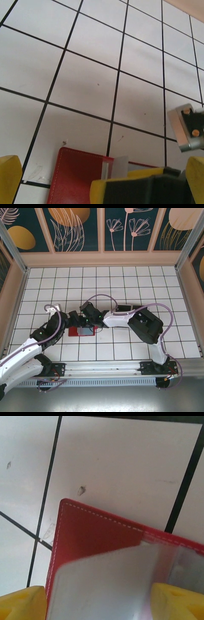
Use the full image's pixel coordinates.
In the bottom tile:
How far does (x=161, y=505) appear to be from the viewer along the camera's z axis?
0.103 m

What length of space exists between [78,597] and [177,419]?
11.7cm

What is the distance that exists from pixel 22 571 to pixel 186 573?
0.478 ft

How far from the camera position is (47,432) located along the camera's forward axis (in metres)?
0.154

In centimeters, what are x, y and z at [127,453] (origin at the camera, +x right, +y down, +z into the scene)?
(1.4, -3.6, 11.4)

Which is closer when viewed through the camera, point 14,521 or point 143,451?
point 143,451

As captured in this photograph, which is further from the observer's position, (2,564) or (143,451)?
(2,564)

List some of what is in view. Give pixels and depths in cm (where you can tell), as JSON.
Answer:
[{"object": "card holder", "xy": [93, 532], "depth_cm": 12.3}, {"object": "blurred clear sleeve", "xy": [103, 595]}]

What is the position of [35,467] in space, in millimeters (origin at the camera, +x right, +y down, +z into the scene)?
(-55, -42, 165)

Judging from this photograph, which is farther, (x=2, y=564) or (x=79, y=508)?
(x=2, y=564)

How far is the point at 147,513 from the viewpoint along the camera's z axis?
0.353 feet

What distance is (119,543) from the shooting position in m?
0.113

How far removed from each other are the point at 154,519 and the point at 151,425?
49 mm

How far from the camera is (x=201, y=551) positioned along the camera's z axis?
0.090 m

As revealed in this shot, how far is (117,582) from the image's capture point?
0.375 ft

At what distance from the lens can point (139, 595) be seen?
108 mm

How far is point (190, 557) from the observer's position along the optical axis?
0.092m

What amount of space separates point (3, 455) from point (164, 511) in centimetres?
17.0
